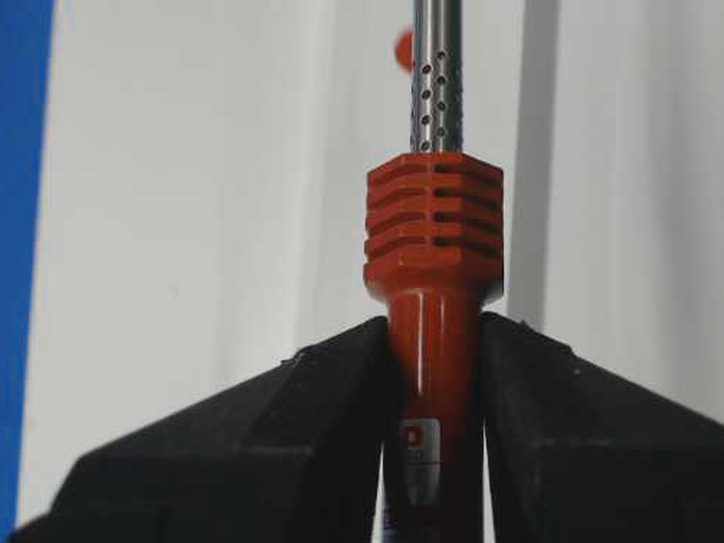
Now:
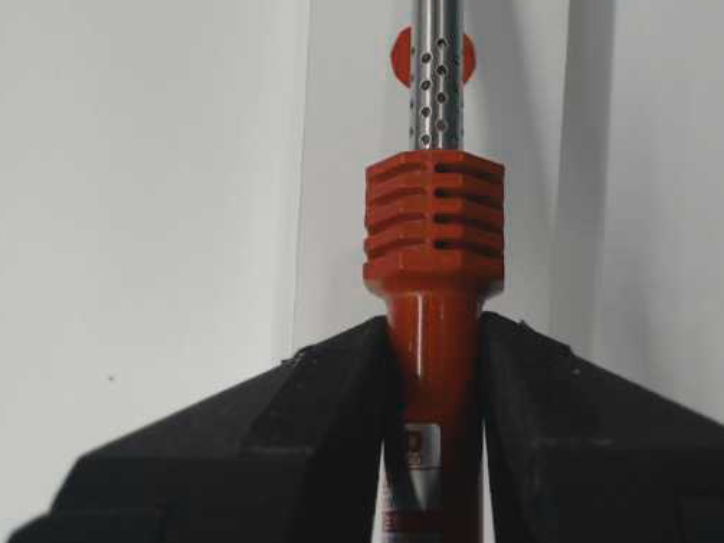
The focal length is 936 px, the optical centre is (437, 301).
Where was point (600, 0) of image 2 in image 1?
[552, 21]
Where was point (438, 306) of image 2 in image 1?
moved
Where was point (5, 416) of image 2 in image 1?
[89, 331]
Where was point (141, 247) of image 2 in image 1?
[200, 200]
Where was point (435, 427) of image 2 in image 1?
moved
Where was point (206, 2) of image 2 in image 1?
[254, 18]
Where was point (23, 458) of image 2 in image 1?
[102, 364]
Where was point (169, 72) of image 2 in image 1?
[224, 70]
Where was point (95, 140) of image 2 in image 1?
[167, 120]
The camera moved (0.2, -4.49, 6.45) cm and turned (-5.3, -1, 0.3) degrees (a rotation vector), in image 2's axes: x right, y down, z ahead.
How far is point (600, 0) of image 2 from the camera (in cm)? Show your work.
In image 1: (552, 21)
Lens distortion: small
Without the rotation = (552, 21) rotated by (5.3, 1, -0.3) degrees = (571, -78)
Disparity in y = -78 - 0 = -78 px
Pixels from centre = -78 - 301 = -379 px
Depth = (focal length * move down - pixels from centre * move ahead) / disparity = (936 * (-4.49) - (-379) * 6.45) / (-78) = (-4202.64 - (-2444.55)) / (-78) = -1758.09 / (-78) = 22.5 cm
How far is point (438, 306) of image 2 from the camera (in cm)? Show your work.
In image 1: it moved, so can't triangulate
Estimated depth: about 15.0 cm
